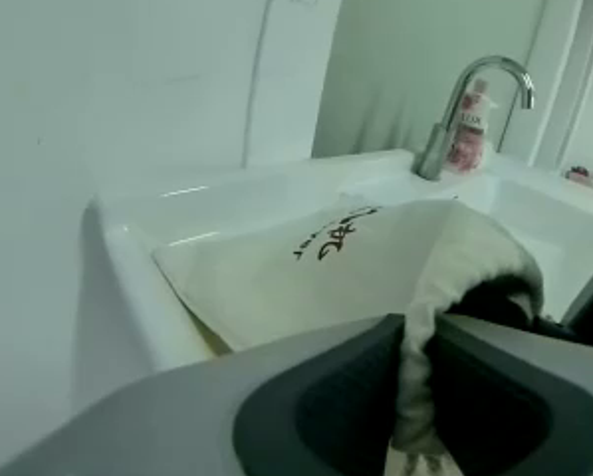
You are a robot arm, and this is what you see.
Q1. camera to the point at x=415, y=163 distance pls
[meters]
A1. approx. 0.527 m

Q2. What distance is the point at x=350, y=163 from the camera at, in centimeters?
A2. approx. 43.4 cm

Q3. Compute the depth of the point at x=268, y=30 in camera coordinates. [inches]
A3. approx. 11.0 in

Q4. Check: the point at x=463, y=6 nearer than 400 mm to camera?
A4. no

